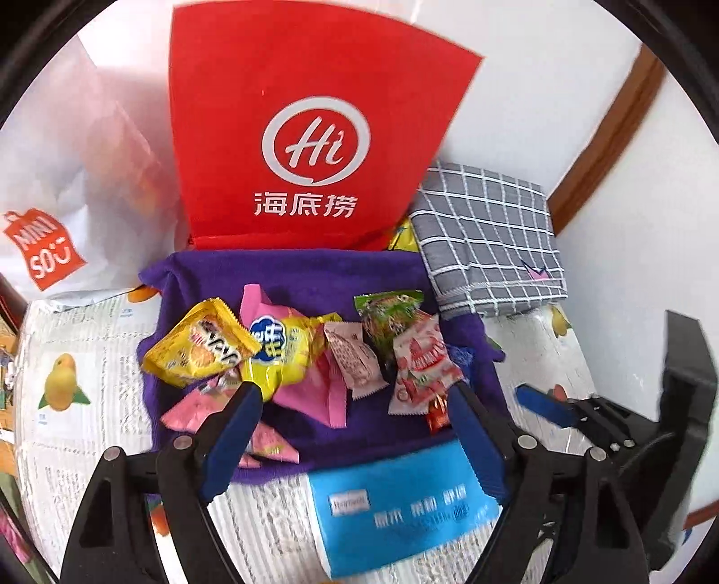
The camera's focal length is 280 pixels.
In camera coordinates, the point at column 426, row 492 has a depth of 6.6 in.
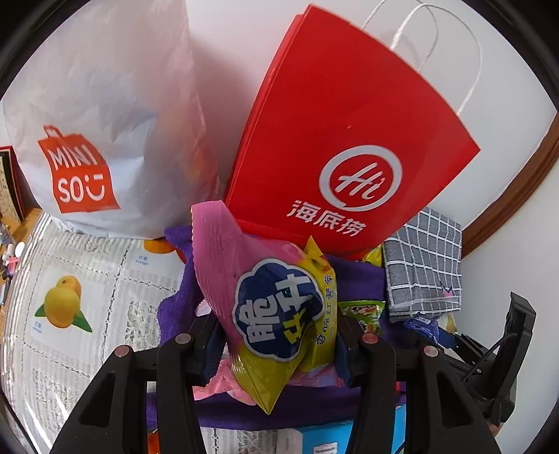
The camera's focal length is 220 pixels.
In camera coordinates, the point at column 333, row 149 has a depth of 6.4 in.
